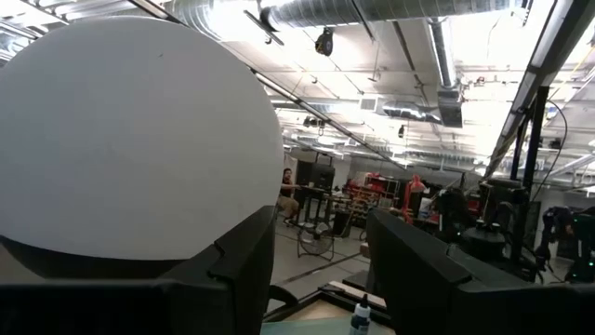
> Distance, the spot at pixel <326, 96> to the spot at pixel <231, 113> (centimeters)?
560.5 centimeters
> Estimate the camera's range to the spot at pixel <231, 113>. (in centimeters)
18.4 centimeters
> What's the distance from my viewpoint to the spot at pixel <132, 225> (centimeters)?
14.6 centimeters
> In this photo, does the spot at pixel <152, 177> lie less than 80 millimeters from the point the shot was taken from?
No
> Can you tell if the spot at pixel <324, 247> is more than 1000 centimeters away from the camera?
No
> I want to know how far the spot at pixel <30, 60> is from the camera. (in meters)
0.148 meters
